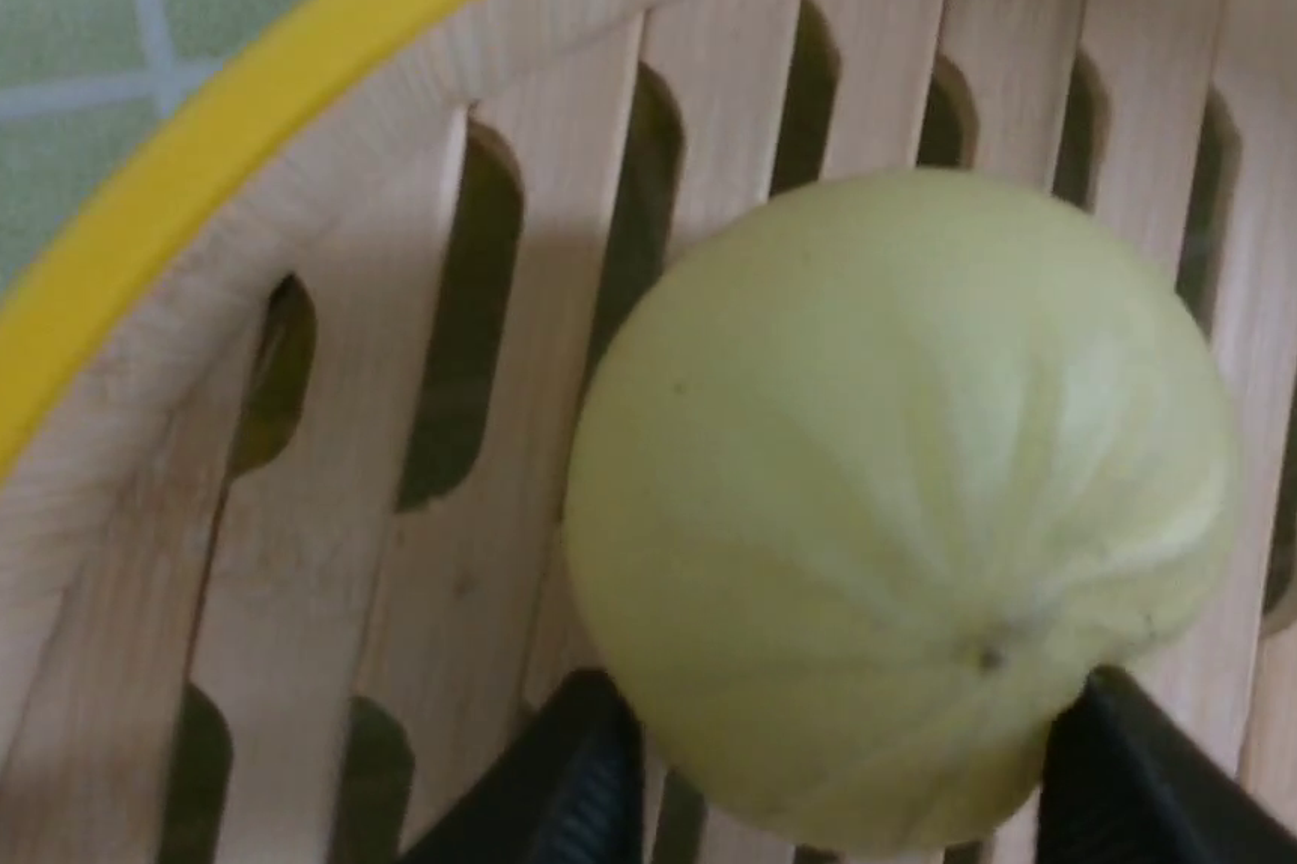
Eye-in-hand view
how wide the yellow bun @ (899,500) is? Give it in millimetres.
55 mm
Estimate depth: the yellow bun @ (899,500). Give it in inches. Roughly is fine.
4 in
